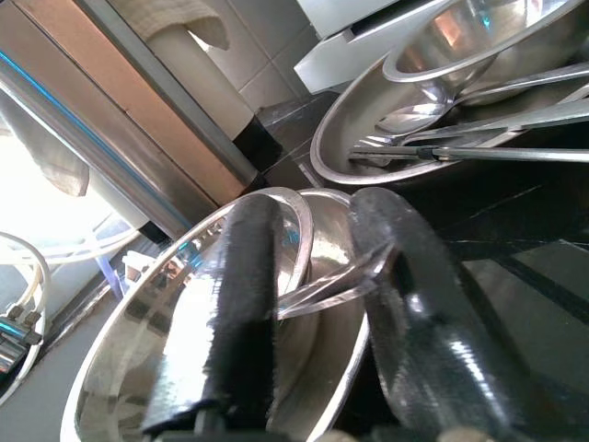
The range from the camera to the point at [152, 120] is 0.30 meters.
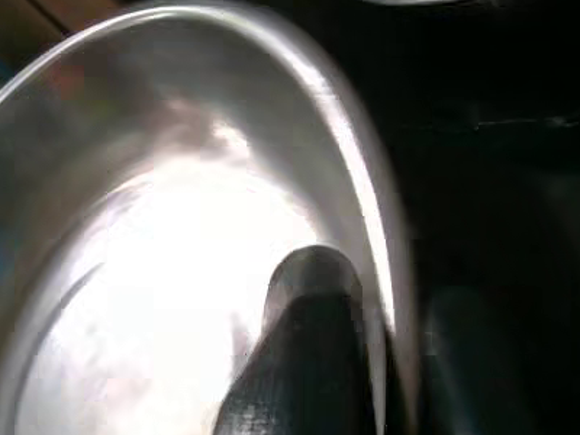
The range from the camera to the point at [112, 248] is 0.18 meters.
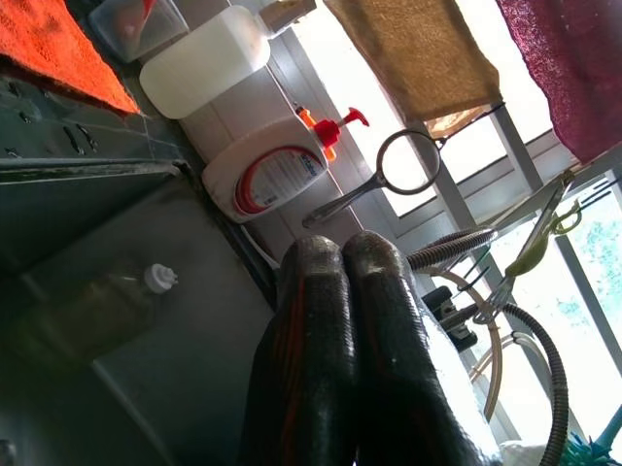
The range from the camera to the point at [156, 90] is 0.42 meters.
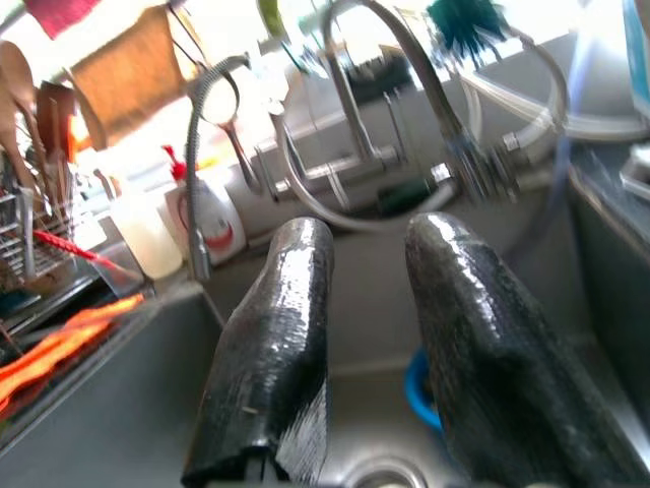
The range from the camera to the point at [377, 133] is 0.50 meters.
